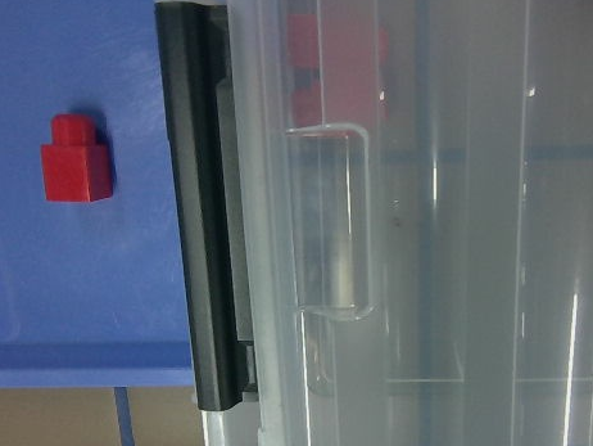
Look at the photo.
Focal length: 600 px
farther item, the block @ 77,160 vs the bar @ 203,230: The block
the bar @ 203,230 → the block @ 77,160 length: 0.203 metres
